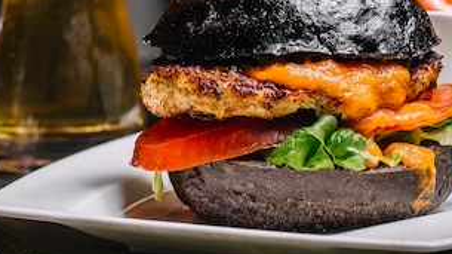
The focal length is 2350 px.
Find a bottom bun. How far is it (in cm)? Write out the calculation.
Pixel: (311, 195)
Endpoints: (178, 195), (451, 189)
Span in the image = √((451 - 178)² + (195 - 189)²) = 273 px
Actual span ≈ 9.4 cm
Distance = focal length · actual span / span in the image = 2350 · 9.4 / 273 = 80.9 cm
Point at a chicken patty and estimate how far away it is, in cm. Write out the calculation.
Pixel: (286, 95)
Endpoints: (141, 92), (437, 77)
Span in the image = √((437 - 141)² + (92 - 77)²) = 296 px
Actual span ≈ 10.4 cm
Distance = focal length · actual span / span in the image = 2350 · 10.4 / 296 = 82.6 cm
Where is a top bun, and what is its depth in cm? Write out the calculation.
Pixel: (294, 11)
Endpoints: (163, 14), (421, 8)
Span in the image = √((421 - 163)² + (14 - 8)²) = 258 px
Actual span ≈ 9.2 cm
Distance = focal length · actual span / span in the image = 2350 · 9.2 / 258 = 83.8 cm
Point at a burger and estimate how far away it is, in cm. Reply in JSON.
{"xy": [300, 94], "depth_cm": 81.4}
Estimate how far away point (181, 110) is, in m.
0.830
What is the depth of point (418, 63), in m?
0.853
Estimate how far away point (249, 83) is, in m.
0.816
